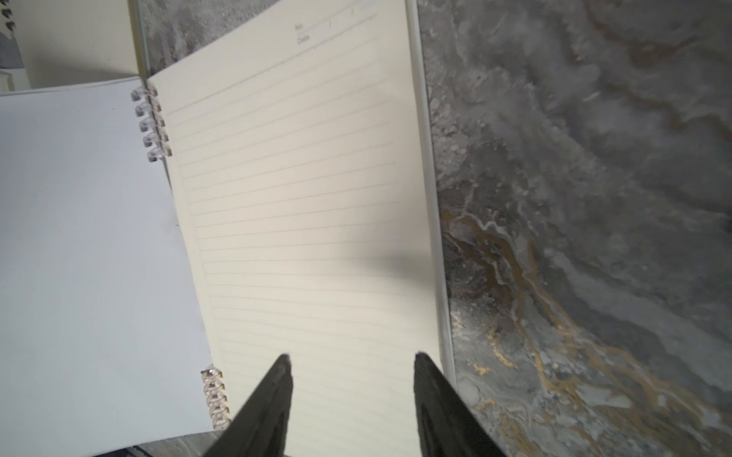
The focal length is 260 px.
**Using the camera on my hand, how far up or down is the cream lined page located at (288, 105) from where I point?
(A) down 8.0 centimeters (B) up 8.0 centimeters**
(B) up 8.0 centimeters

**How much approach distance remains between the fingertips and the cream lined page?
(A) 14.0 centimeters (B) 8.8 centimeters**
(B) 8.8 centimeters

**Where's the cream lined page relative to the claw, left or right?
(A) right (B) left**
(B) left

